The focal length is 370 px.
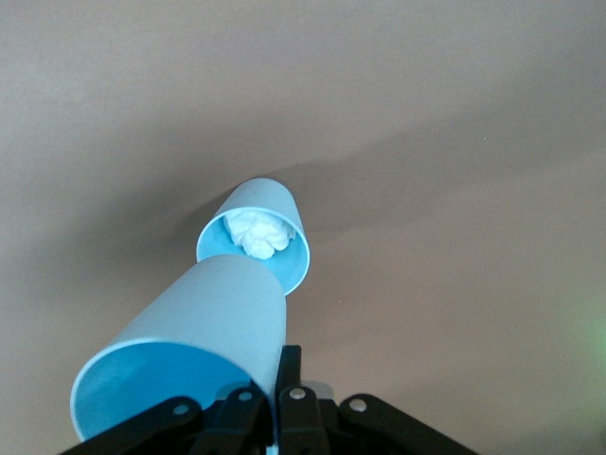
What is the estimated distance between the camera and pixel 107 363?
0.14 metres

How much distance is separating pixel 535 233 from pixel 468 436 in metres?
0.31

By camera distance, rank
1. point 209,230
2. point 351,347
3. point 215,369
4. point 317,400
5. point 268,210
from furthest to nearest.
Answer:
1. point 351,347
2. point 209,230
3. point 268,210
4. point 215,369
5. point 317,400

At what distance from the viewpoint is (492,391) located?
0.44 meters

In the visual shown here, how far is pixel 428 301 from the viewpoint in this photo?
371 mm

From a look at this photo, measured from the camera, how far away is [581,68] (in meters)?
0.27

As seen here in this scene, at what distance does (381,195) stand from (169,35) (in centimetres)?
20.2

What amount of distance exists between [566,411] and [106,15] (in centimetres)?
63.6

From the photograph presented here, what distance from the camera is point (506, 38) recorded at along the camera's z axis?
0.26 m

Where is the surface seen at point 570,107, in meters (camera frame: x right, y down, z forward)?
(0.206, -0.094, 0.281)

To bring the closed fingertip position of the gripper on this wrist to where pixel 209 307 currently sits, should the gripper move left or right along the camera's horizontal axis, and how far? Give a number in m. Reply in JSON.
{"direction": "left", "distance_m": 0.024}

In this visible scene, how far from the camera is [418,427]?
98 mm

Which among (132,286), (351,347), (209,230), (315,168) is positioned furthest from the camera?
(351,347)

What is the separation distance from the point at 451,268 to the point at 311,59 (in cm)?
22.8

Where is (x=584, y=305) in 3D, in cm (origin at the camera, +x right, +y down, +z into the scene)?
(29.0, 8.0, 37.7)

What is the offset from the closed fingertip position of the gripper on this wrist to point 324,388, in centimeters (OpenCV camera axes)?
(3.3, 12.6, 26.3)

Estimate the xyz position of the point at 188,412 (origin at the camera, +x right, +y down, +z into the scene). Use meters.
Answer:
(-0.034, 0.054, 0.107)

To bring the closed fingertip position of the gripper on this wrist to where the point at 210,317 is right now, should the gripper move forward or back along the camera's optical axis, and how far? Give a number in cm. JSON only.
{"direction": "back", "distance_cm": 3.7}

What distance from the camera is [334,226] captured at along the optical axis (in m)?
0.33

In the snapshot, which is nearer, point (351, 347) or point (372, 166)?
point (372, 166)

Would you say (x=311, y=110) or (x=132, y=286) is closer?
(x=311, y=110)

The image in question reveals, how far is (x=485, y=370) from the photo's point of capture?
1.379 ft

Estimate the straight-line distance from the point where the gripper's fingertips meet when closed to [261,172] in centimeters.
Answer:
17.7

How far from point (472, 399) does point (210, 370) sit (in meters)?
0.39

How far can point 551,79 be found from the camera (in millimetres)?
271

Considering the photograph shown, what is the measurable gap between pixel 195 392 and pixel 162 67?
0.725 ft

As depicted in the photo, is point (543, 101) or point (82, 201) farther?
point (82, 201)
